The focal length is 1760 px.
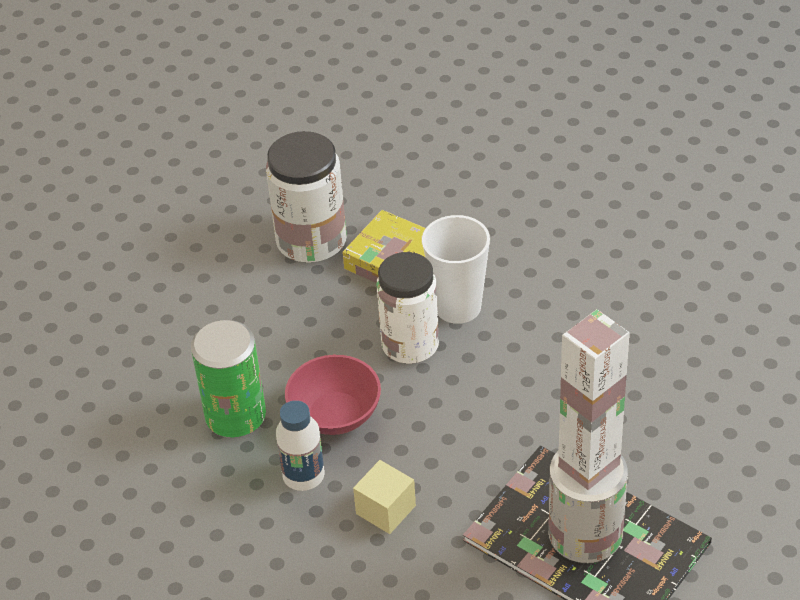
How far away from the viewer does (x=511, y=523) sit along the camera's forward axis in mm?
1775

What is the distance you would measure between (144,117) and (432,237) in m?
0.501

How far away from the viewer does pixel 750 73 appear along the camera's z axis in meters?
2.249

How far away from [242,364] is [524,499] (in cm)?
31.9

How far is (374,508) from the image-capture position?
177.1 centimetres

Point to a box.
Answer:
(592, 398)

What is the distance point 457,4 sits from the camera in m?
2.375

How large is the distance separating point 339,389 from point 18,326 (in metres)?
0.387

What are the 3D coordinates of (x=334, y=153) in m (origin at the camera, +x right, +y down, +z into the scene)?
(-0.074, -0.165, 1.976)

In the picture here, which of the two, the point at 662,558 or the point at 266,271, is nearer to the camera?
the point at 662,558

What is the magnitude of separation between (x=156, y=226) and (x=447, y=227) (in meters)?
0.380

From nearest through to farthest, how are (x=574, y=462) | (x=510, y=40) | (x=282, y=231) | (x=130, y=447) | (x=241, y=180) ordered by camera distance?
(x=574, y=462), (x=130, y=447), (x=282, y=231), (x=241, y=180), (x=510, y=40)

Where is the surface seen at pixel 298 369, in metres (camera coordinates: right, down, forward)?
(-0.109, 0.075, 1.892)

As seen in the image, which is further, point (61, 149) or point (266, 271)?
point (61, 149)

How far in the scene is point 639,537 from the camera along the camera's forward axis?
5.763ft

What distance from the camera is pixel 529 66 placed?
89.74 inches

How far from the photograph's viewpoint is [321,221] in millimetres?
2004

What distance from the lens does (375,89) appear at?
226.2cm
